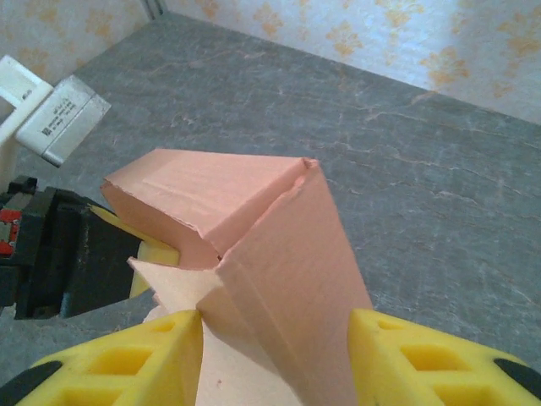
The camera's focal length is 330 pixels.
In terms of distance from the camera, by what margin does the spot at (477, 122) exceed the spot at (422, 238)?
A: 38 mm
B: 77 mm
C: 158 mm
B: 77 mm
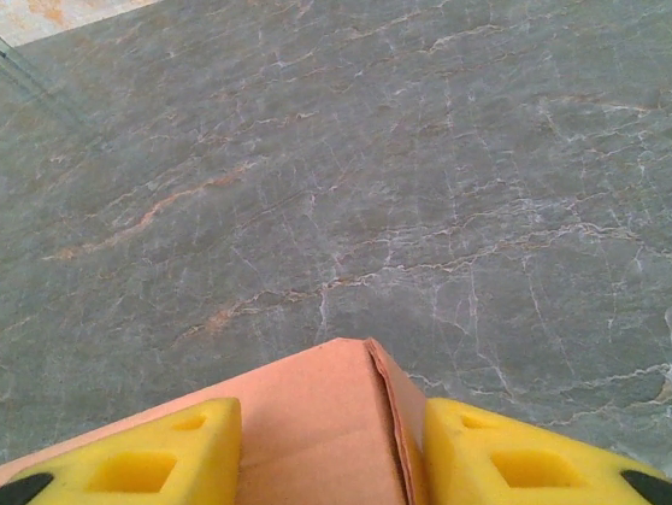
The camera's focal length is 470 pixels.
In terms of distance from the camera, by what margin does the spot at (558, 182) exceed the spot at (422, 404)?
A: 104 mm
B: 57 mm
C: 17 mm
D: 31 mm
A: 104 mm
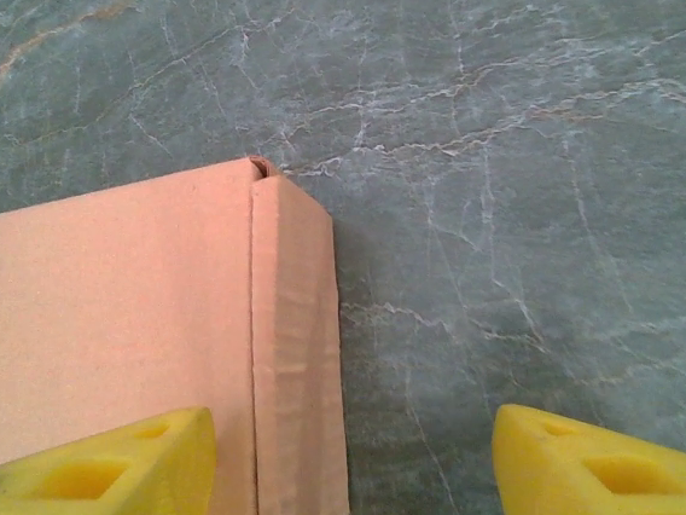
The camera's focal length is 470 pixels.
In terms of distance from the camera, by what margin does the spot at (282, 177) exceed the spot at (518, 511)?
A: 59 mm
B: 30 mm
C: 15 mm
B: 30 mm
